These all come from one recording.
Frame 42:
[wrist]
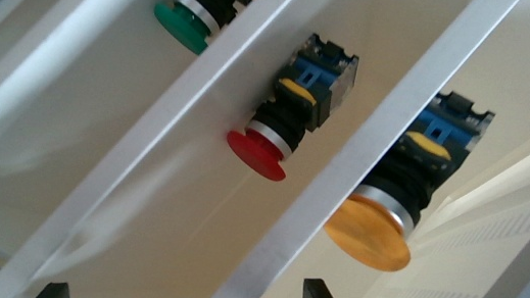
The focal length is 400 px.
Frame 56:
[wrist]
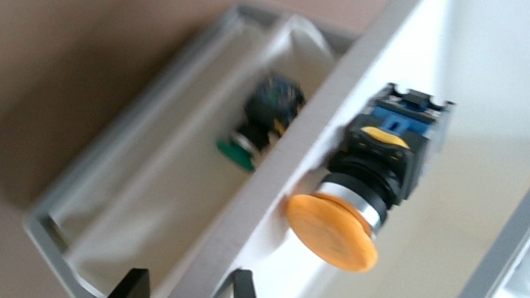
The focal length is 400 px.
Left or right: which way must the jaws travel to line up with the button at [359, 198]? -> Right
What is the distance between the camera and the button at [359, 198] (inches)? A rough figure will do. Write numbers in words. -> Six inches
